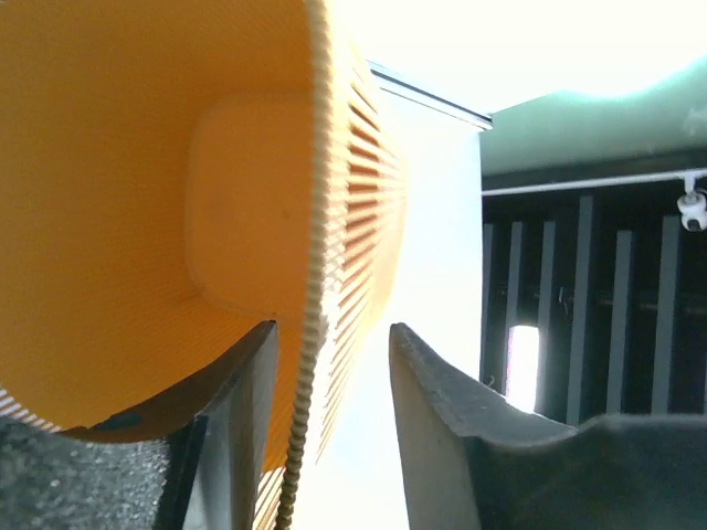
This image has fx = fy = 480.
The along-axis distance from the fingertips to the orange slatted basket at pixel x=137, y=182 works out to 8.5 centimeters.
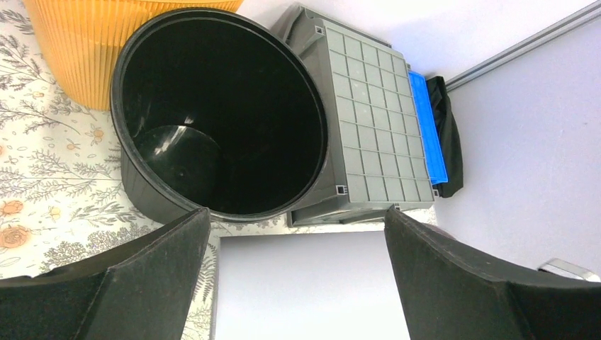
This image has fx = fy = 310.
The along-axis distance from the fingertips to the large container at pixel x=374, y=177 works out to 27.9 centimeters.
